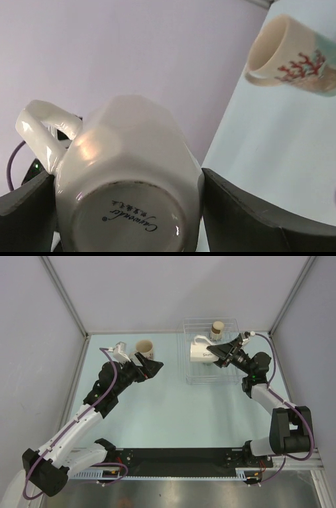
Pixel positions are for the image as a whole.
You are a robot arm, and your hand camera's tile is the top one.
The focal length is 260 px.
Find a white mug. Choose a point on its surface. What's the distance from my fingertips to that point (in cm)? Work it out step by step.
Where the fingertips would meet: at (131, 170), depth ≈ 14.9 cm
White mug: at (129, 192), depth ≈ 9.7 cm
Ahead = object depth - fingertip depth = 9.7 - 14.9 = -5.2 cm
Right of the fingertips ≈ 0.0 cm
Down from the fingertips ≈ 0.2 cm
Total distance = √(ahead² + right² + down²) = √((-5.2)² + 0.0² + 0.2²) = 5.2 cm
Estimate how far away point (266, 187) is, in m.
0.498
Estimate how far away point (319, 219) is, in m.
0.364
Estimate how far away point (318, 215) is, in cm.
36.7
